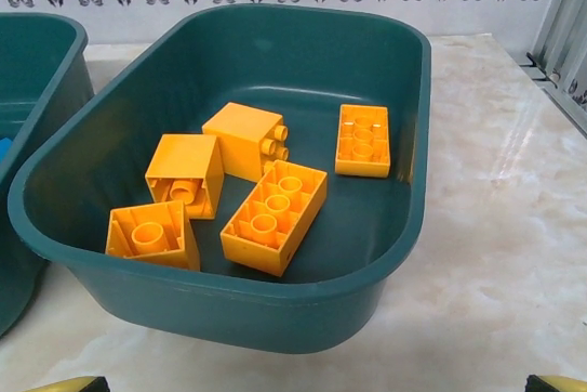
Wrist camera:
need width of the teal tub
Use cm. 16 cm
depth from camera for the teal tub
Use cm. 14 cm
